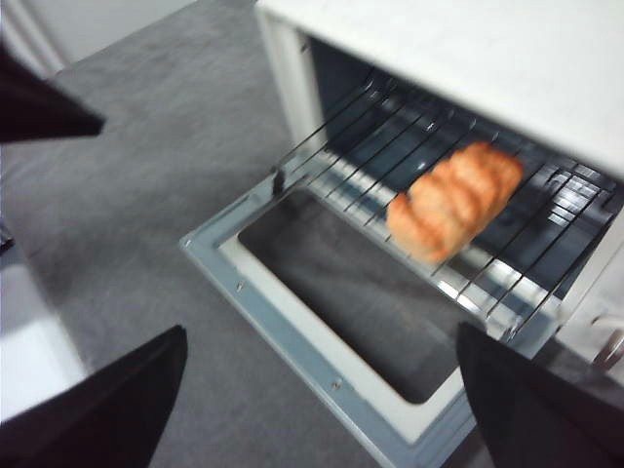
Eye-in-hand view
(1) How far is the oven displaced sideways from the gripper fingers?
Solution: 38 mm to the right
(2) left or right for the bread
Solution: right
